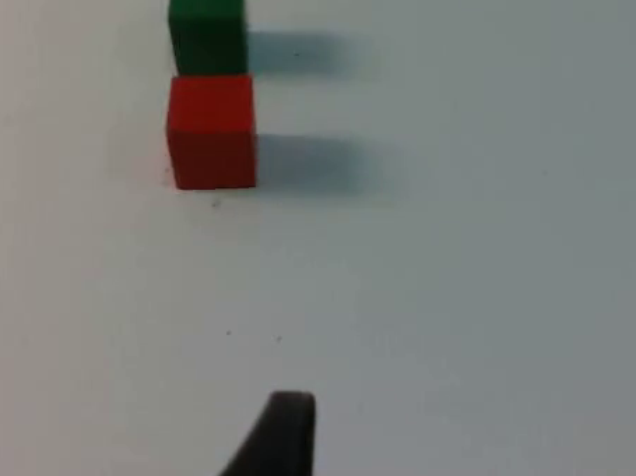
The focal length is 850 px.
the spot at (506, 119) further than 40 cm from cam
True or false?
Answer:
true
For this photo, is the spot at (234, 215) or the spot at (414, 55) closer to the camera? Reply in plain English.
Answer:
The spot at (234, 215) is in front.
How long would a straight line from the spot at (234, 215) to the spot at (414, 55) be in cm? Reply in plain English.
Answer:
Somewhere around 19.0 cm.
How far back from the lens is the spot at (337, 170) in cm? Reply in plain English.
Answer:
It's 52.9 cm away.
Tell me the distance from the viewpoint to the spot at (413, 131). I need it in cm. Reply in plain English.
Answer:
It's roughly 55.1 cm from the lens.
